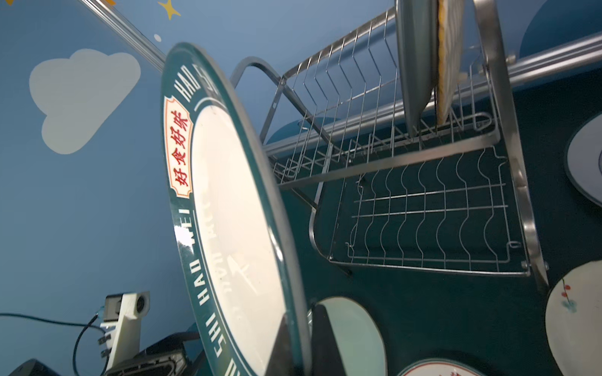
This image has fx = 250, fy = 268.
Between the surface at [473, 343] and the surface at [28, 171], how much farther out is the latter in millimeters? Leave out the unit.
144
Tell me how far into the scene the orange plate near [448, 41] sits, measured from the camera. Report lengths in millimeters. Leave out the unit.
181
The surface at [543, 335] is how far from the camera in millimeters? Leave out the unit.
347
In this picture, how far from the camera is the surface at [556, 260] in millimeters? Leave out the unit.
374
Say which is nearer to the lens: the surface at [537, 289] or the surface at [536, 265].
surface at [536, 265]
Between the surface at [537, 289] and the orange plate near [448, 41], what's the distance in millimeters? Leave out the unit.
372
Work out how far the surface at [466, 142] is from the camera's viewpoint. Report lengths in millimeters. Leave out the unit.
192
Not the pixel distance, the real one: how far is the surface at [556, 260] from the surface at [543, 335] in millimeters? Leave out the unit.
99
